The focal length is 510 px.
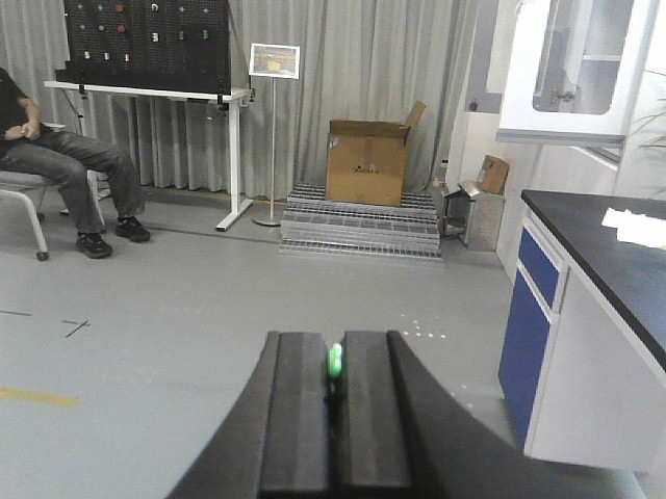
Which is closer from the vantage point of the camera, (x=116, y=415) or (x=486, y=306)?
(x=116, y=415)

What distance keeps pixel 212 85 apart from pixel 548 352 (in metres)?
2.366

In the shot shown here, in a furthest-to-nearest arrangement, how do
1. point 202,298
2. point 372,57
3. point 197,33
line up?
point 372,57 > point 197,33 > point 202,298

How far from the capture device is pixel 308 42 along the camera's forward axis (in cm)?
347.5

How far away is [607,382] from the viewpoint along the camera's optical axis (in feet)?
4.357

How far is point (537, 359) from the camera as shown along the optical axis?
55.25 inches

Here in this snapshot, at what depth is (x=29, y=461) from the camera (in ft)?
4.687

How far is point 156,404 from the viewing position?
1674 mm

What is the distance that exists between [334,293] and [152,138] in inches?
83.55

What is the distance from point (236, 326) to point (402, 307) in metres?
0.775

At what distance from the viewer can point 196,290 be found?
7.995 ft

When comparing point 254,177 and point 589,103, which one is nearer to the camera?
point 589,103

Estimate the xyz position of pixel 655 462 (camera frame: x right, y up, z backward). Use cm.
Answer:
(86.0, -61.2, -137.4)

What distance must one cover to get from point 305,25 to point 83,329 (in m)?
2.381

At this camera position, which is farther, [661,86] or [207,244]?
[207,244]

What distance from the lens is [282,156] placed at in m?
3.720

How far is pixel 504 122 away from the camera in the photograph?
1599 millimetres

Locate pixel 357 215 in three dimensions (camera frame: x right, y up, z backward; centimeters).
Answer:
(16.0, 10.6, -320.0)

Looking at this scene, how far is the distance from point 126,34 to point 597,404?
2903 mm

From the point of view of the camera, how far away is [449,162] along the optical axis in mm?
3686

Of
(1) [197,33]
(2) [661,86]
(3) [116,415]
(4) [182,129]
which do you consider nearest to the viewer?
(2) [661,86]

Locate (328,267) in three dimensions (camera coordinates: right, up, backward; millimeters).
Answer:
(-18, -192, -2799)

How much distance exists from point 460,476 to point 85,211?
9.453 ft
